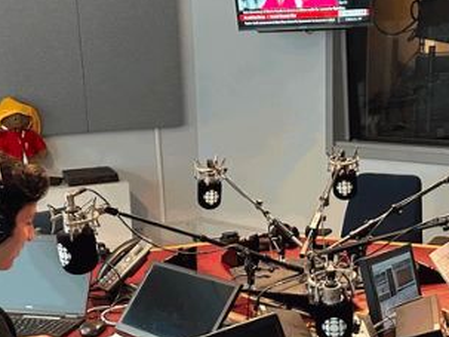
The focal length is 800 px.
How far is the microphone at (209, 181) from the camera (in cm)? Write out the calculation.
Opposite edges: (212, 158), (205, 210)
Physical size parallel to the image plane ~ 16.9 cm
Apparent size = sqrt((212 - 205)**2 + (210 - 158)**2) = 52 px
Distance from the camera = focal length * physical size / apparent size = 800 * 16.9 / 52 = 260.0 cm
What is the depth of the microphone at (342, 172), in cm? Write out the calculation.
Opposite edges: (344, 151), (344, 201)
Physical size parallel to the image plane ~ 16.2 cm
Apparent size = 201 - 151 = 50 px
Distance from the camera = focal length * physical size / apparent size = 800 * 16.2 / 50 = 259.2 cm
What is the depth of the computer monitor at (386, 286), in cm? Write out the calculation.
Opposite edges: (374, 253), (392, 326)
Physical size parallel to the image plane ~ 19.6 cm
Apparent size = sqrt((392 - 374)**2 + (326 - 253)**2) = 75 px
Distance from the camera = focal length * physical size / apparent size = 800 * 19.6 / 75 = 209.1 cm
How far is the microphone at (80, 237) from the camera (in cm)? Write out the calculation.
Opposite edges: (77, 190), (78, 275)
Physical size parallel to the image plane ~ 21.6 cm
Apparent size = sqrt((78 - 77)**2 + (275 - 190)**2) = 85 px
Distance from the camera = focal length * physical size / apparent size = 800 * 21.6 / 85 = 203.3 cm
